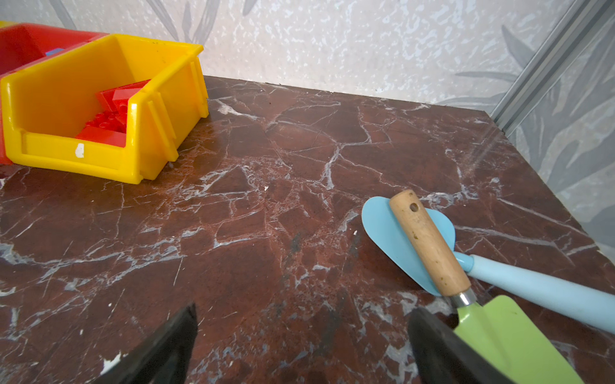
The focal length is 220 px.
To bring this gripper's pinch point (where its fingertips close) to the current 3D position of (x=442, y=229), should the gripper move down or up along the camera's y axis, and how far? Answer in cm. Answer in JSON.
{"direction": "up", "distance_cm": 1.9}

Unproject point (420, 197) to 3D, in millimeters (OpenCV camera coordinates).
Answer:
(136, 4, 242)

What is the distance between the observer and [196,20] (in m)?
0.370

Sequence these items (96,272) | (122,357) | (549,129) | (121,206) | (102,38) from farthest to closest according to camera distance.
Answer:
(549,129) → (102,38) → (121,206) → (96,272) → (122,357)

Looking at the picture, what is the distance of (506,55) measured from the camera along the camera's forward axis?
34.6cm

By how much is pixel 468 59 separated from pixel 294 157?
1.118ft

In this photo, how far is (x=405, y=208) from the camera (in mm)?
178

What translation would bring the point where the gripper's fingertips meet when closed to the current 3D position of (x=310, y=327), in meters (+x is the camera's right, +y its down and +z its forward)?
(0.009, 0.039, 0.061)

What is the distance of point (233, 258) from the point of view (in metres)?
0.184

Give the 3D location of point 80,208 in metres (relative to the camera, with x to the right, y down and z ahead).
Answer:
(-0.207, 0.013, 0.205)

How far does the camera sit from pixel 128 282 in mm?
166

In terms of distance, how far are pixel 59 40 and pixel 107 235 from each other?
0.281m

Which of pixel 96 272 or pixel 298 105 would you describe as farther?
pixel 298 105

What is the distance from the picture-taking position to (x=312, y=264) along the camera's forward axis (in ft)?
0.606

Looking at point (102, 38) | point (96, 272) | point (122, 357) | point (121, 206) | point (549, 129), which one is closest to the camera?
point (122, 357)

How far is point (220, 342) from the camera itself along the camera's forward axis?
0.479ft

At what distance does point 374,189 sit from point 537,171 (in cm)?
30.7

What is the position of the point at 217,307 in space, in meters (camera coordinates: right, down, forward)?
(-0.060, 0.079, 0.159)

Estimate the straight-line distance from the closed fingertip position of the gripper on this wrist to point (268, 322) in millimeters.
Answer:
74

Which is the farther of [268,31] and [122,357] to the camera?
[268,31]

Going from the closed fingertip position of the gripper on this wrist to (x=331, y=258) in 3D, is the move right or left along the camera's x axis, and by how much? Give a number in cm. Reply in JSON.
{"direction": "right", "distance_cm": 2.9}

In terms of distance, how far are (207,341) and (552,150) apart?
19.68 inches

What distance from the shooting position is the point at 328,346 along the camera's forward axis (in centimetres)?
14.9

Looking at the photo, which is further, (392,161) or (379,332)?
(392,161)

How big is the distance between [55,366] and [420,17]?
52.4cm

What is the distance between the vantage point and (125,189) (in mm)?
222

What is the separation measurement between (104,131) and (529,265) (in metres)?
0.431
